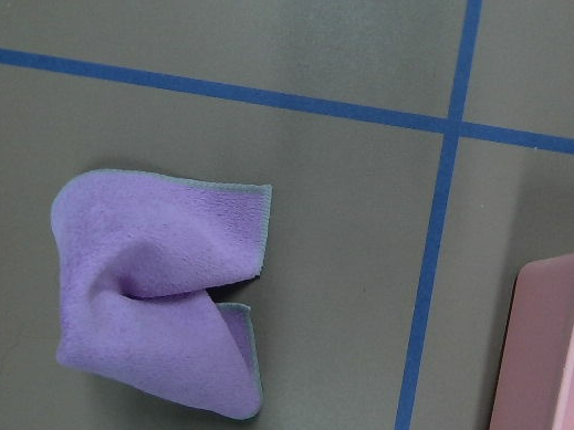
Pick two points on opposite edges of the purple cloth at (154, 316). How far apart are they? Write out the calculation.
Physical size: about 13.7 cm
Endpoints: (151, 394), (162, 176)
Size in the image = sqrt((162 - 151)^2 + (394 - 176)^2) = 218 px
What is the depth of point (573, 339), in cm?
24.5
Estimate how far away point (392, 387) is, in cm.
34.9
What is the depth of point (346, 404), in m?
0.35
